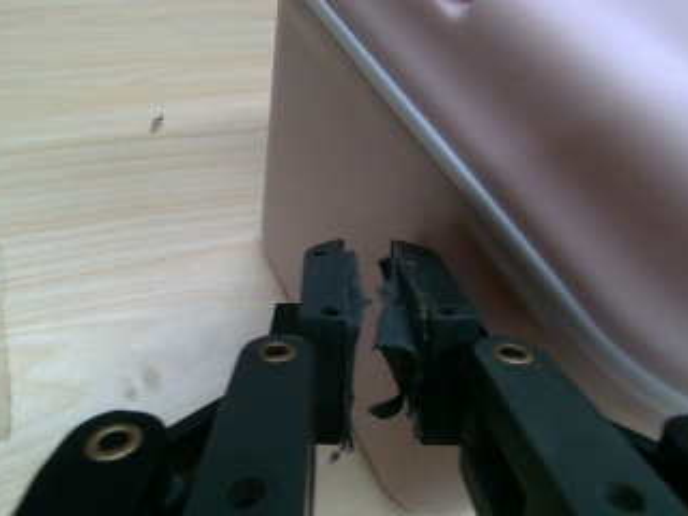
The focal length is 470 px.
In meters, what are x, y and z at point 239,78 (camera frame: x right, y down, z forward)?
(-0.067, -0.115, 0.296)

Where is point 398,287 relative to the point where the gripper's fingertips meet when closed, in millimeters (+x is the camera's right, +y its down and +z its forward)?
(5, -2, -19)

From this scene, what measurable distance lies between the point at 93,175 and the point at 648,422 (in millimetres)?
242

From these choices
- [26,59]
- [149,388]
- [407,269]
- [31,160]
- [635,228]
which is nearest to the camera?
[635,228]

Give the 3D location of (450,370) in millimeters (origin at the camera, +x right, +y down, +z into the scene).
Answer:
(18, 19, 78)

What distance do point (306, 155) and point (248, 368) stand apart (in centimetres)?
10.0

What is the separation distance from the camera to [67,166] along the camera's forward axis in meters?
0.23

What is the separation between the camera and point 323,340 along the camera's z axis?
7.8 cm

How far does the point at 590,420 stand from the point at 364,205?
7.8 centimetres

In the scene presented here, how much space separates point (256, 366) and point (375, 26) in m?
0.07

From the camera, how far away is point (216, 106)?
0.28 m

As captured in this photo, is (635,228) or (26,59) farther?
(26,59)

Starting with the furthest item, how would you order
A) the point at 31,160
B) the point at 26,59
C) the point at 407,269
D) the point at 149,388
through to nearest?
the point at 26,59, the point at 31,160, the point at 149,388, the point at 407,269

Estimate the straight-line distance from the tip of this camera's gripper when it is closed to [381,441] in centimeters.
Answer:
7.3

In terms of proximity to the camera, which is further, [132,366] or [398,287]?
[132,366]

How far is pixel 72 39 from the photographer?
28.6 centimetres

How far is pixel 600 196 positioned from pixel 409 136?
0.04 metres

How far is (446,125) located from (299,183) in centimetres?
8.8

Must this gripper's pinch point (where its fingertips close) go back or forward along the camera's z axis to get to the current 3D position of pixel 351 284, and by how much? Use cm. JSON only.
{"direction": "back", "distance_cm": 2.1}

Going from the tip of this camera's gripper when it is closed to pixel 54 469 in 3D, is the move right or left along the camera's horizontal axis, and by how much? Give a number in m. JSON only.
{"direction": "left", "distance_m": 0.040}

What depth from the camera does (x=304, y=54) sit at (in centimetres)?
13.2

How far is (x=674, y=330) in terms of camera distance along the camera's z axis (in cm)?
6.9

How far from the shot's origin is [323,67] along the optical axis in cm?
12.0

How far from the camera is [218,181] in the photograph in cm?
24.2

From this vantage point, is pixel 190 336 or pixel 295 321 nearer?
pixel 295 321

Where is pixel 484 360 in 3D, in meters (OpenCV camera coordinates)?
(0.021, 0.015, 0.070)

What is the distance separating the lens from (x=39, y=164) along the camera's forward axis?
0.23m
